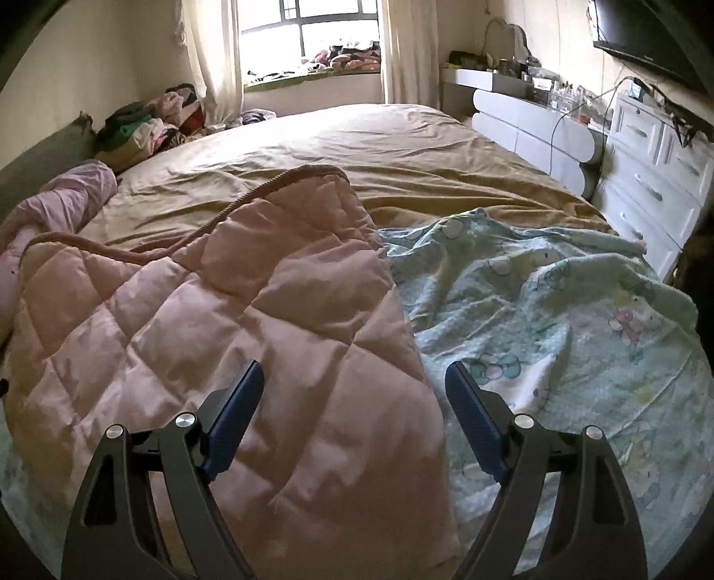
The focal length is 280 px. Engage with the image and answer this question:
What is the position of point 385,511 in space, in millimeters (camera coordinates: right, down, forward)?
(13, 89, 85)

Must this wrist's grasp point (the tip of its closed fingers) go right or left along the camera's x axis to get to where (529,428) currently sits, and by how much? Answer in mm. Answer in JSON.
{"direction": "right", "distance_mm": 51}

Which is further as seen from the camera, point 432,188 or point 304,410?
point 432,188

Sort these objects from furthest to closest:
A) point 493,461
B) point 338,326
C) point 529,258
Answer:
point 529,258 → point 338,326 → point 493,461

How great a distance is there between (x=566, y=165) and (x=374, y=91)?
1865 mm

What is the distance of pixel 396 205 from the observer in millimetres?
389

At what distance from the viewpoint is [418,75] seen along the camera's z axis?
179.8 cm

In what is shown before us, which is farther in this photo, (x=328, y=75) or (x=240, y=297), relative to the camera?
(x=328, y=75)

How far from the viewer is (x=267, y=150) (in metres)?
0.707

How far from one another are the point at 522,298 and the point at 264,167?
59.9cm

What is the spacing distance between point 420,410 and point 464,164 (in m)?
0.551

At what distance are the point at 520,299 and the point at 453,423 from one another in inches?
6.18

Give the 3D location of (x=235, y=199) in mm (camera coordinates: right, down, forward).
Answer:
(-231, -182, 473)

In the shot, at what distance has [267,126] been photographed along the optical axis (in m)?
1.039

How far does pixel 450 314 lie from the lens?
24.9cm

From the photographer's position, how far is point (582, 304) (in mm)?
234

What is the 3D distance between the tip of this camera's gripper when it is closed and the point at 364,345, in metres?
0.012

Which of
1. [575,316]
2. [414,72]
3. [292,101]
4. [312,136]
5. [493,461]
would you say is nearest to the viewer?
[493,461]

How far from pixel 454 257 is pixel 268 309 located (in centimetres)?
21.3

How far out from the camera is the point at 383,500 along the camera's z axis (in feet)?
0.287

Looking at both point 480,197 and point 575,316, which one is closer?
point 575,316

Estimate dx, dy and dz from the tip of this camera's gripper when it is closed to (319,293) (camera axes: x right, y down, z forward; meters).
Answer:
(-0.020, -0.037, 0.022)

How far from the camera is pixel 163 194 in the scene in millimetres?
628

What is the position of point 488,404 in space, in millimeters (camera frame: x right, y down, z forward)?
(45, 37, 78)

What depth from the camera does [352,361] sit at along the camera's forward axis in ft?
0.420

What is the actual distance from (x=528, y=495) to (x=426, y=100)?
274.1cm

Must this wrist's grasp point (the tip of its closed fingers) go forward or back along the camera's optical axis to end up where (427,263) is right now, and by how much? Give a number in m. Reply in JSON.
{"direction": "forward", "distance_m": 0.155}
